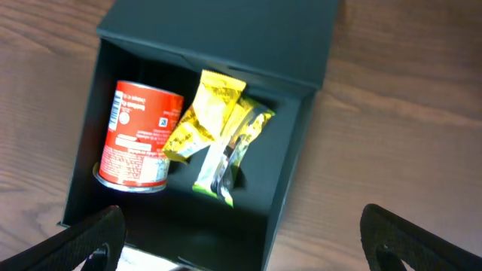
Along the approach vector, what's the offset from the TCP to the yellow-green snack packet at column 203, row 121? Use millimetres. 160 mm.
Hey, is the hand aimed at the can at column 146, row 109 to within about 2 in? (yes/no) No.
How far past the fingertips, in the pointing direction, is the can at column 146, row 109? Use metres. 0.140 m.
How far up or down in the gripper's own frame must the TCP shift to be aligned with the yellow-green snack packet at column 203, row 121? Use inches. 0.8 in down.
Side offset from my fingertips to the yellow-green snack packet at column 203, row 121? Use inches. 1.4 in to the left.
